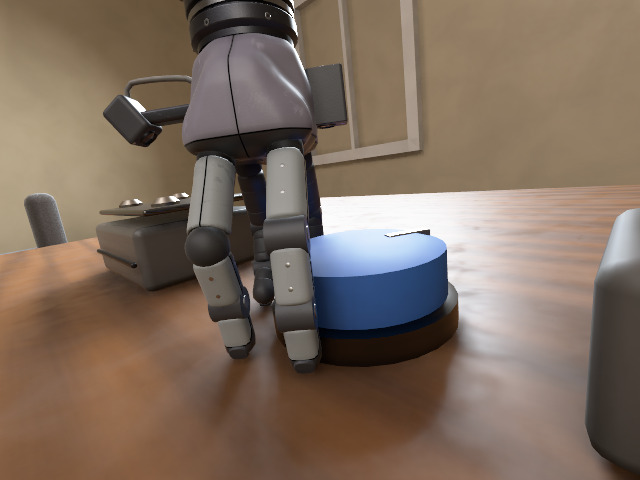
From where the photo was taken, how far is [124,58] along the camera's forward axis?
2570 millimetres

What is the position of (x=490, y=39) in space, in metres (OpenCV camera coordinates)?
(0.930, -1.093, 1.715)

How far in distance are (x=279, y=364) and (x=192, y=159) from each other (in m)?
3.212

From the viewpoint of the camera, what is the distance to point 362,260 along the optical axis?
150 millimetres

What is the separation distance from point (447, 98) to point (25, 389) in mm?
2221

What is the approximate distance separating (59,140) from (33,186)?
0.381m

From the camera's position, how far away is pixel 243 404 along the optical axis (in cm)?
12.9

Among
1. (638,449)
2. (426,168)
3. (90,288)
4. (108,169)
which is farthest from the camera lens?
(108,169)

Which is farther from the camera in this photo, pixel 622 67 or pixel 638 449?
pixel 622 67

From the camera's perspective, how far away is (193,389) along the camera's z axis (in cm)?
14.2

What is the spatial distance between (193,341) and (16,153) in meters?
2.894

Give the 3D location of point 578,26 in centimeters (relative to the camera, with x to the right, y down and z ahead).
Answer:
(120.4, -99.5, 146.5)

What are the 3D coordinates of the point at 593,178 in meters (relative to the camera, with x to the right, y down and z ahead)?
(1.348, -0.303, 1.550)

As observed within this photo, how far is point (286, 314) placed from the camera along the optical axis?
132mm

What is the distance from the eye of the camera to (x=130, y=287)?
312 millimetres

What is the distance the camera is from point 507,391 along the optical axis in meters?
0.119

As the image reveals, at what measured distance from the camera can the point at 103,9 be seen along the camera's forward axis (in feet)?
8.042

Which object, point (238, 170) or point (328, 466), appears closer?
point (328, 466)

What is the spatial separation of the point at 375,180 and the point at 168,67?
2.118 metres

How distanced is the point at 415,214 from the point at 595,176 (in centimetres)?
157.6

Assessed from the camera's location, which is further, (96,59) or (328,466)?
(96,59)

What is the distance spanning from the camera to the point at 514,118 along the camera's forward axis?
172.0 cm

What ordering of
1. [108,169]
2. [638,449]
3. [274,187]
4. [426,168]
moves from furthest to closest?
[108,169] > [426,168] > [274,187] > [638,449]
